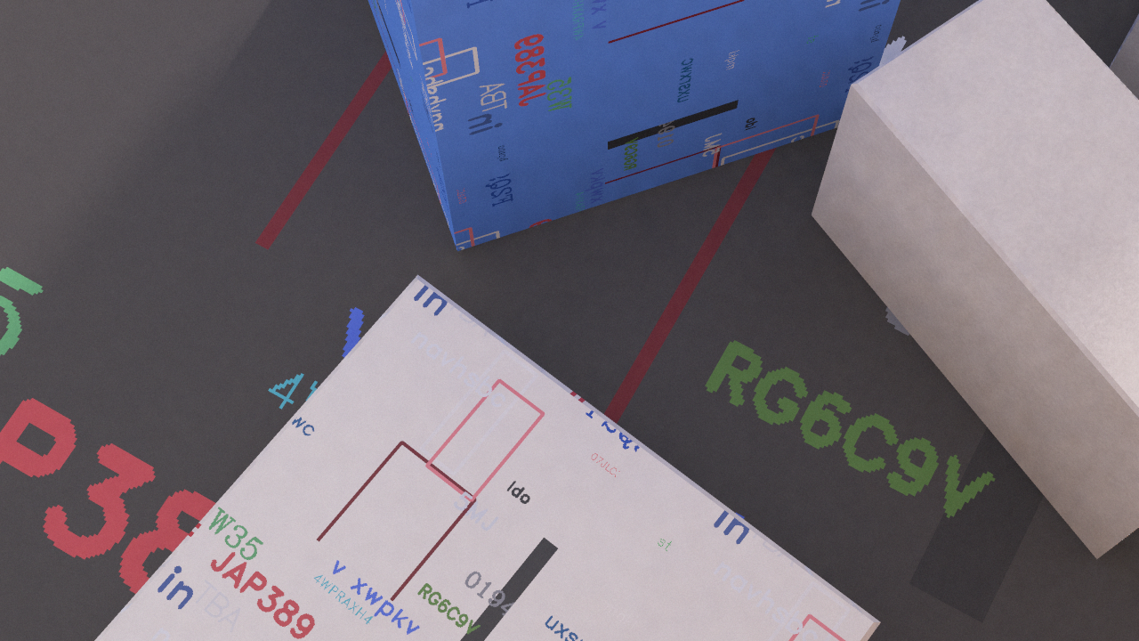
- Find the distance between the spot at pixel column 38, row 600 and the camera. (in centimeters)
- ~26.2 cm.
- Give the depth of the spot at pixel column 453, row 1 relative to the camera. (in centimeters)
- ~21.0 cm.
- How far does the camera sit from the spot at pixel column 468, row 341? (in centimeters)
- ~24.8 cm.
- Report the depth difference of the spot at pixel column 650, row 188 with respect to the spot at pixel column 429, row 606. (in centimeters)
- ~5.0 cm.
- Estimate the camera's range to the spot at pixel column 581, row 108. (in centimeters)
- ~24.9 cm.
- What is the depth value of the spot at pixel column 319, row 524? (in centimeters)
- ~23.9 cm.
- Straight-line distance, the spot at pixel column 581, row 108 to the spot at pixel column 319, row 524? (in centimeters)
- ~7.1 cm.
